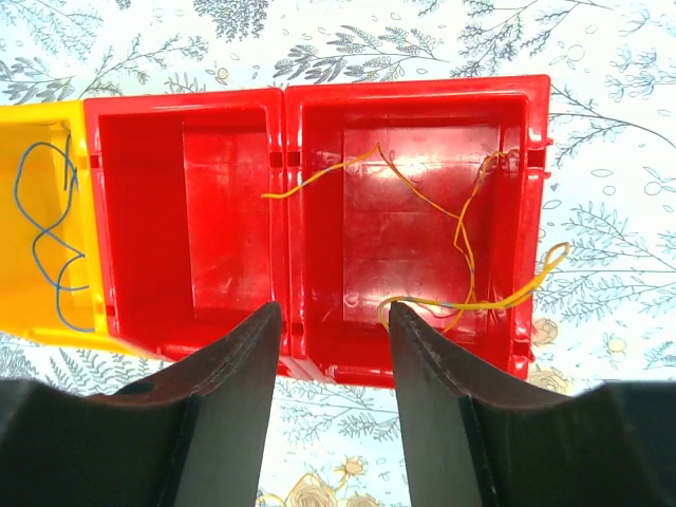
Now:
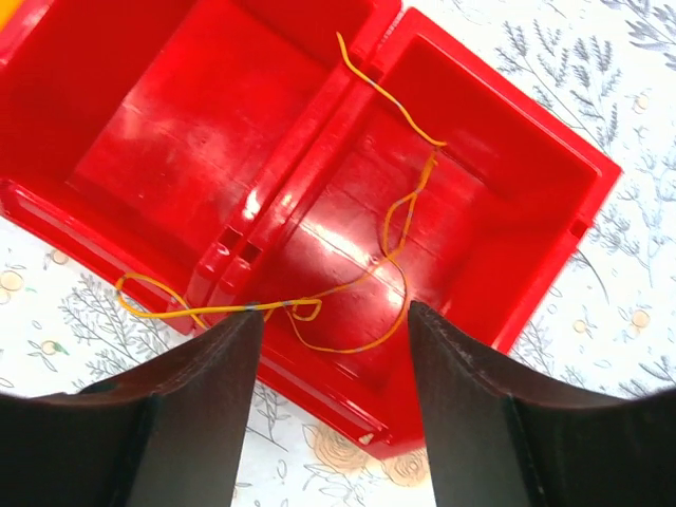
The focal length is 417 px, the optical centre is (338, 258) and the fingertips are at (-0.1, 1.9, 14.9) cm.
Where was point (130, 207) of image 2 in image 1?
[236, 309]
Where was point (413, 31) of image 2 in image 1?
[298, 104]
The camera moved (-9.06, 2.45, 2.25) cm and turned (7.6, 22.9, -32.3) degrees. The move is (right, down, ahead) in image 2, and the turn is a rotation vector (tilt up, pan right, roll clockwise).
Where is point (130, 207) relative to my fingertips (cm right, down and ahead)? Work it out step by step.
Same point in image 1: (236, 309)
Lens distortion: small
Without the rotation = (236, 309) rotated by (-7.6, -22.9, 32.3) degrees = (0, 249)
Disparity in x = 0 - 130 = -130 px
Pixels from centre = 0 - 338 = -338 px
Depth = (focal length * move right - pixels from centre * move ahead) / disparity = (417 * (-9.06) - (-338) * 2.25) / (-130) = (-3778.02 - (-760.5)) / (-130) = -3017.52 / (-130) = 23.2 cm
Right of the camera = (x - centre x) * depth / focal length = (130 - 338) * 23.2 / 417 = -11.6 cm
Down from the camera = (y - centre y) * depth / focal length = (207 - 258) * 23.2 / 417 = -2.8 cm
Offset = (right, down, depth) - fingertips = (-11.6, -2.8, 23.2) - (-0.1, 1.9, 14.9) = (-11.5, -4.7, 8.3) cm
Would closing now pinch that exact spot? no
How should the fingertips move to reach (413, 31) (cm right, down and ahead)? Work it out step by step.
Same point in image 1: (298, 104)
Lens distortion: small
Without the rotation = (298, 104) rotated by (-7.6, -22.9, 32.3) degrees = (211, 108)
Disparity in x = 211 - 413 = -202 px
Pixels from centre = 211 - 338 = -127 px
Depth = (focal length * move right - pixels from centre * move ahead) / disparity = (417 * (-9.06) - (-127) * 2.25) / (-202) = (-3778.02 - (-285.75)) / (-202) = -3492.27 / (-202) = 17.3 cm
Right of the camera = (x - centre x) * depth / focal length = (413 - 338) * 17.3 / 417 = 3.1 cm
Down from the camera = (y - centre y) * depth / focal length = (31 - 258) * 17.3 / 417 = -9.4 cm
Offset = (right, down, depth) - fingertips = (3.1, -9.4, 17.3) - (-0.1, 1.9, 14.9) = (3.2, -11.3, 2.4) cm
Would closing now pinch that exact spot? no
